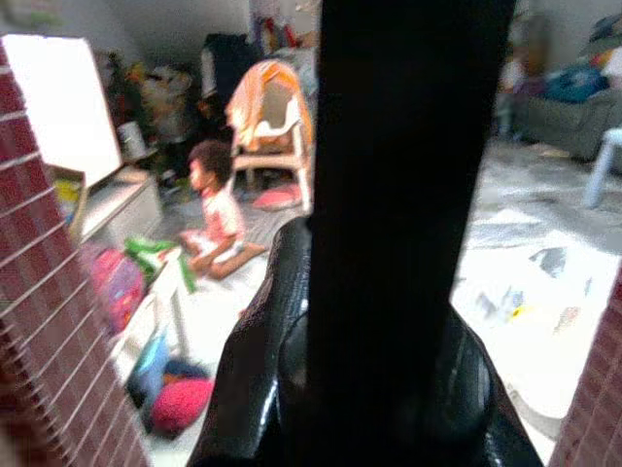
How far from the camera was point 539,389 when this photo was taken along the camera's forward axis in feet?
3.306

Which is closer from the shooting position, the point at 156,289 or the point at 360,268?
the point at 360,268

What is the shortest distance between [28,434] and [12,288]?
205mm

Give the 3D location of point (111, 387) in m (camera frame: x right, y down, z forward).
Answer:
(-0.328, 0.247, 0.626)

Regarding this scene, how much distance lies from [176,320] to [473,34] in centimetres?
117.7

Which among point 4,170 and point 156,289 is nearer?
point 4,170

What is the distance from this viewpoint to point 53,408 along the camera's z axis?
485 mm

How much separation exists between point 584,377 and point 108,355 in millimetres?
827

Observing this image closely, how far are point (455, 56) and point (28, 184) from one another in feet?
1.808

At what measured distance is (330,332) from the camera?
2.27 inches

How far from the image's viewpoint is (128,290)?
2.742ft

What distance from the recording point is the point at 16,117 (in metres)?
0.452

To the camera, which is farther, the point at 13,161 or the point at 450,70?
the point at 13,161

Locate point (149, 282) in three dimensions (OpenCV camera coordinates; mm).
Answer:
(-398, 118, 935)

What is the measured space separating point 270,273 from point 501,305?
1415 mm

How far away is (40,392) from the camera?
1.527ft

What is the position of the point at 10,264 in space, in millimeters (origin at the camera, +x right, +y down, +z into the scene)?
(-332, 34, 425)

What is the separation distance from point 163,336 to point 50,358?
0.654m

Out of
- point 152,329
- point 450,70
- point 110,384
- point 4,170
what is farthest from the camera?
point 152,329

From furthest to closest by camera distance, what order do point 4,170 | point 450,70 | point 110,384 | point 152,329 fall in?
point 152,329 > point 110,384 > point 4,170 > point 450,70

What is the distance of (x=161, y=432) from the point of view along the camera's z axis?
988mm

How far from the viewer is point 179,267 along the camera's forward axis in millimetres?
1078

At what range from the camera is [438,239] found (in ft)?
0.171
